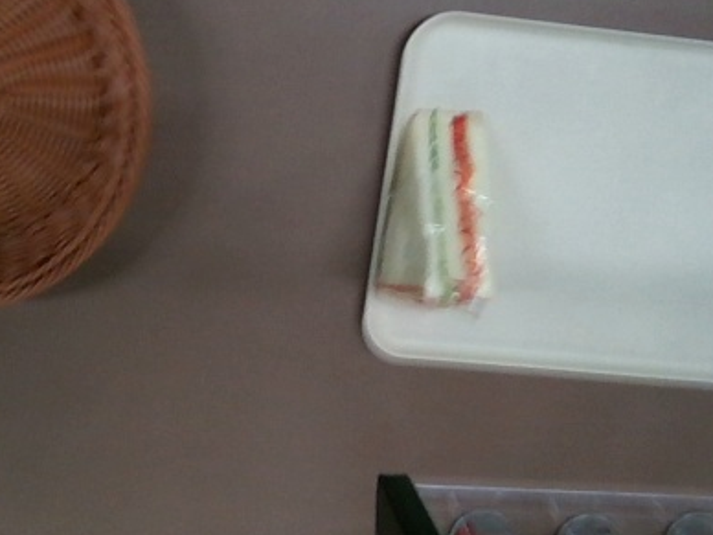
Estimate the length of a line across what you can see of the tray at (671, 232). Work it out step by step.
Physical size ≈ 27.0 cm
Opposite edges: (599, 377), (639, 36)
Apparent size = √((639 - 599)² + (377 - 36)²) = 343 px
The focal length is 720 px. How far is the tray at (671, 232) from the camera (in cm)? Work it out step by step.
Distance from the camera = focal length · physical size / apparent size = 720 · 27.0 / 343 = 56.7 cm
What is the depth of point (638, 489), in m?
0.61
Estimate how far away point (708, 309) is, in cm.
56.6
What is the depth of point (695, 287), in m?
0.56
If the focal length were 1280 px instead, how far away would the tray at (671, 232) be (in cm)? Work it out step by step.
Distance from the camera = focal length · physical size / apparent size = 1280 · 27.0 / 343 = 100.8 cm
